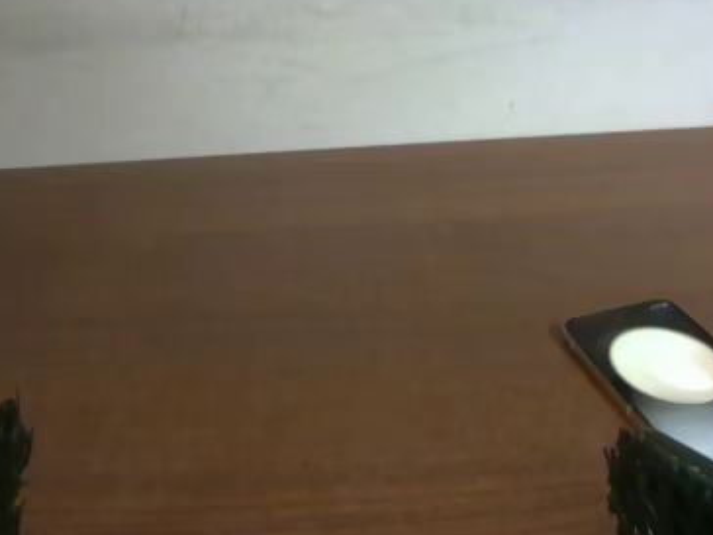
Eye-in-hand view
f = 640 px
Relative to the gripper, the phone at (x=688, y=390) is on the right.
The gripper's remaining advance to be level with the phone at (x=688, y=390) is 175 millimeters.
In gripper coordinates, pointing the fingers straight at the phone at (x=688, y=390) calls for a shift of 177 millimeters right and 135 millimeters down.
